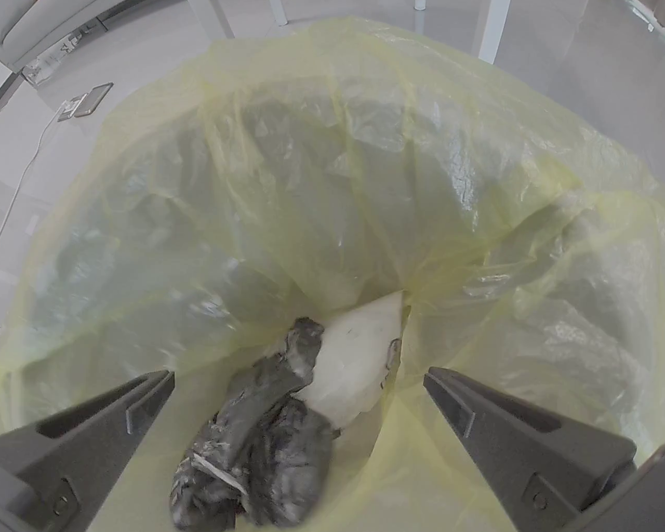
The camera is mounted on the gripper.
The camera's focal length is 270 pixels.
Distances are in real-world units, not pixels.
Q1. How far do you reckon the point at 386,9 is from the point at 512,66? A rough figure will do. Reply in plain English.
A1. Close to 33cm.

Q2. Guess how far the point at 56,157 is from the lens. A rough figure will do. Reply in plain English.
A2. Somewhere near 49cm.

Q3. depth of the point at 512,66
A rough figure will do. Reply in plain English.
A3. That's 38cm.

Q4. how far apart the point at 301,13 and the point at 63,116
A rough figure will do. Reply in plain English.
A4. Somewhere around 87cm.

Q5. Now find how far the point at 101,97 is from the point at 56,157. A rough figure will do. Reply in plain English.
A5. Straight line: 23cm.

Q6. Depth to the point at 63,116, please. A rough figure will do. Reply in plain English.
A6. I'd estimate 56cm.

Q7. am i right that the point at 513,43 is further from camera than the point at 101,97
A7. No.

